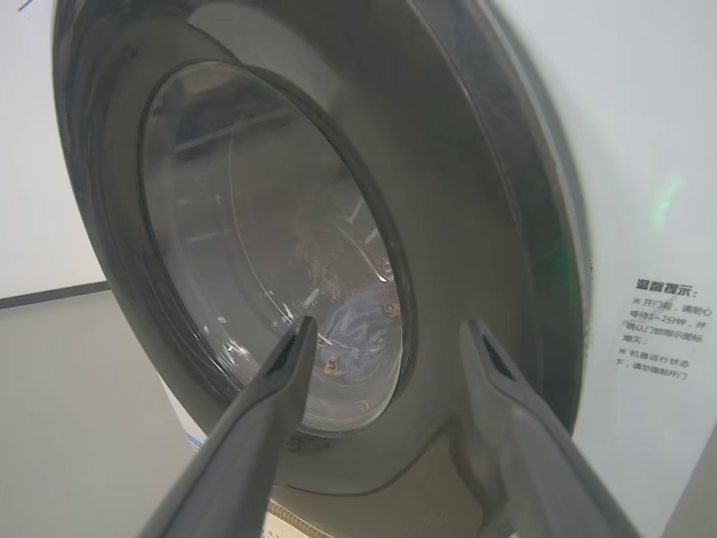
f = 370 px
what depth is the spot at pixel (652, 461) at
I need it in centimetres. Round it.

16

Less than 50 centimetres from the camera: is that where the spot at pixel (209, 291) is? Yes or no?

Yes.

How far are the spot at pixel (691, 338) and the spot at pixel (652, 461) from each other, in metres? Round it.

0.07

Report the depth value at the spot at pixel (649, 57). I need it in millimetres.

115

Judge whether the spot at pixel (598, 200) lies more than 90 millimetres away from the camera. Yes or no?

Yes.

